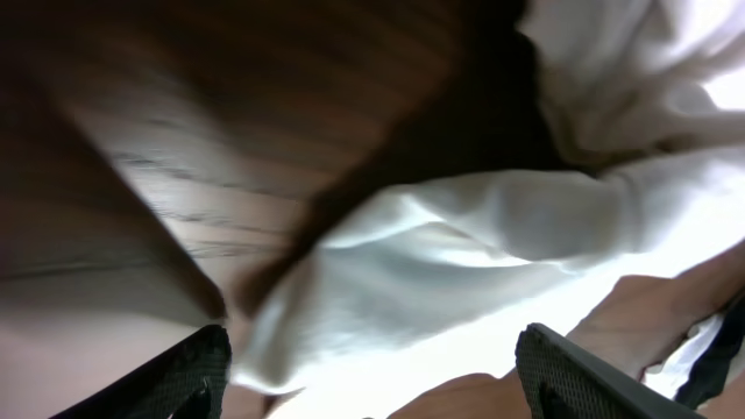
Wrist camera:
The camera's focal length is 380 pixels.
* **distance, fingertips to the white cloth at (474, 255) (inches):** 1.4
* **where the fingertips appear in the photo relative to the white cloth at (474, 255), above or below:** below
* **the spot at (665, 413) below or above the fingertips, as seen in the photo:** below
